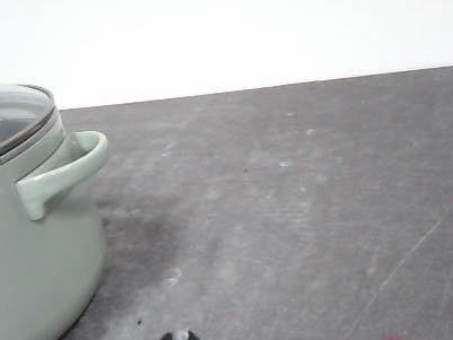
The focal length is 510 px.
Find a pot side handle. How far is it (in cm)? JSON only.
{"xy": [41, 185], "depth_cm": 27.4}
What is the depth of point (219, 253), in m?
0.400
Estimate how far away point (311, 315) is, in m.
0.319
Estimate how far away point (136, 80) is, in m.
0.821
